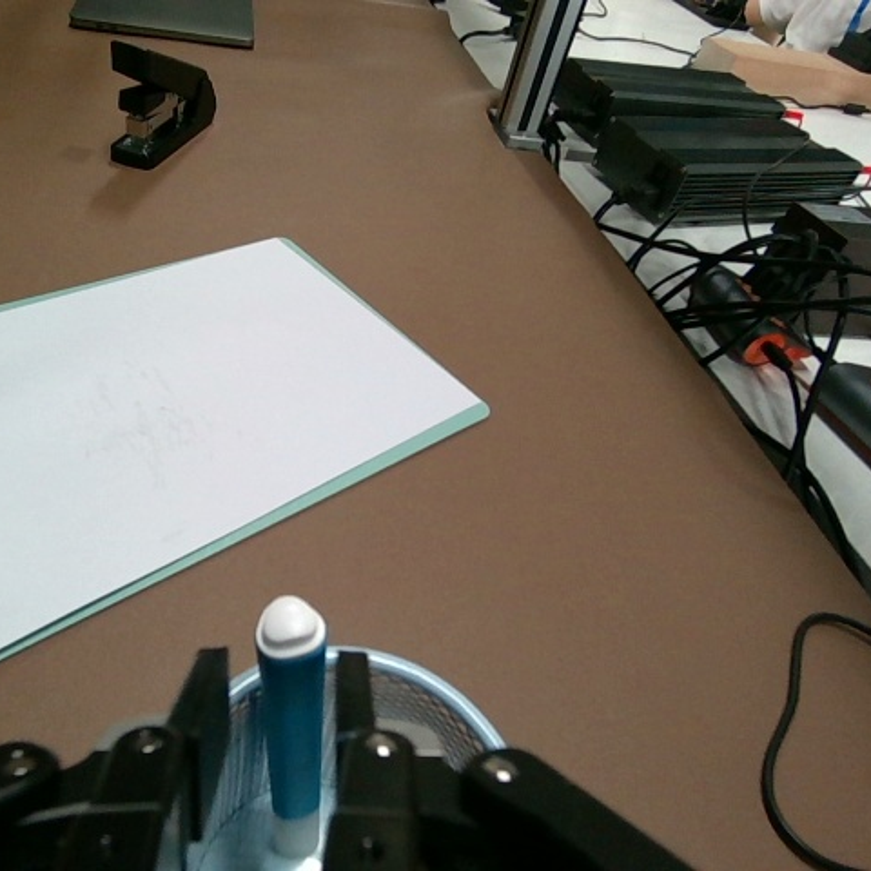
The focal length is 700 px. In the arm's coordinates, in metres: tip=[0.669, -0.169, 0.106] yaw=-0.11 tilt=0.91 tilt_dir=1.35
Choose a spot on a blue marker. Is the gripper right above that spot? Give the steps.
Blue marker: pixel (293, 717)
Going straight down, the gripper lands at: (286, 694)
Gap right in the picture ≈ 0.001 m
Gap up in the picture ≈ -0.008 m
Picture right, in the arm's axes = (cos(yaw), sin(yaw)) = (cos(-0.11), sin(-0.11)) = (0.994, -0.110)
Picture up, in the arm's axes = (-sin(yaw), cos(yaw)) = (0.110, 0.994)
Move = gap right × picture right + gap up × picture up = 0.001 × (0.994, -0.110) + (-0.008) × (0.110, 0.994) = (0.000, -0.008) m
Target = tip + move = (0.669, -0.169) + (0.000, -0.008) = (0.669, -0.177) m
Distance to move = √(0.000² + (-0.008)²) = 0.008 m
Lined up (within 0.02 m)? 0.008 < 0.02, so yes
